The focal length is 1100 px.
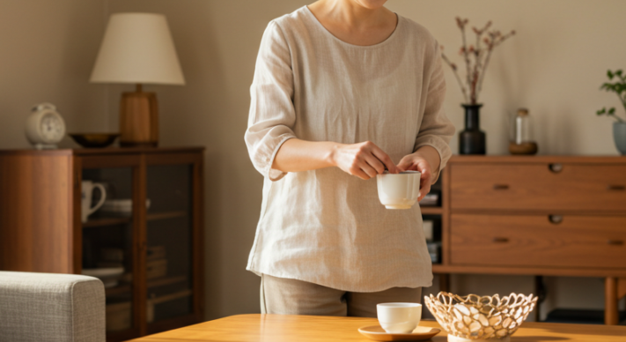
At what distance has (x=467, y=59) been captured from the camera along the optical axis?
4.08m

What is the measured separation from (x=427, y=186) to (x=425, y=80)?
234 mm

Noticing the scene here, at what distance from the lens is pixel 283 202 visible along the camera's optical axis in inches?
73.5

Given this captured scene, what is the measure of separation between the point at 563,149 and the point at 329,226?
96.8 inches

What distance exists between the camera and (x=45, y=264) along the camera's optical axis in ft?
11.6

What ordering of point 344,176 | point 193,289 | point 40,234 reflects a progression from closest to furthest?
point 344,176 < point 40,234 < point 193,289

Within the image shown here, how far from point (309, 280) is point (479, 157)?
2.07m

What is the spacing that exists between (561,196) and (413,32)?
6.30 ft

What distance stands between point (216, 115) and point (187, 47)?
306 mm

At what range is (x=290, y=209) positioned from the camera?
73.0 inches

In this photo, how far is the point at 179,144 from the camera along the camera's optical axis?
178 inches

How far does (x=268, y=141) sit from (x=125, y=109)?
7.84 ft

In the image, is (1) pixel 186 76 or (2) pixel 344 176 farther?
(1) pixel 186 76

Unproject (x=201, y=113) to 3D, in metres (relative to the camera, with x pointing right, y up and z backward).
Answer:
(-0.46, 0.24, -4.48)

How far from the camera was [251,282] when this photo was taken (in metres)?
4.45

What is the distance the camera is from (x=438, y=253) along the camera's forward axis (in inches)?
154

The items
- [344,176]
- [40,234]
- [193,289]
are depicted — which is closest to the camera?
[344,176]

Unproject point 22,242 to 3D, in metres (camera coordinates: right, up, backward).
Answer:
(-0.96, -0.24, -3.58)

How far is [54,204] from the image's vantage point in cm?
353

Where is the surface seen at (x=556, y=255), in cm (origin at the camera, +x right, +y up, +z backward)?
(81, -28, -375)

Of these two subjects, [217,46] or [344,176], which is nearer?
[344,176]

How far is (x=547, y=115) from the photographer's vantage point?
412cm
